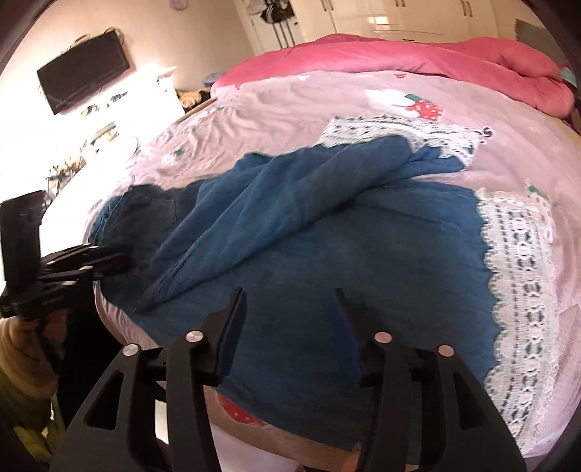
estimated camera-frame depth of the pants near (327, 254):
0.15 metres
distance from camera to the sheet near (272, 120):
0.38 metres
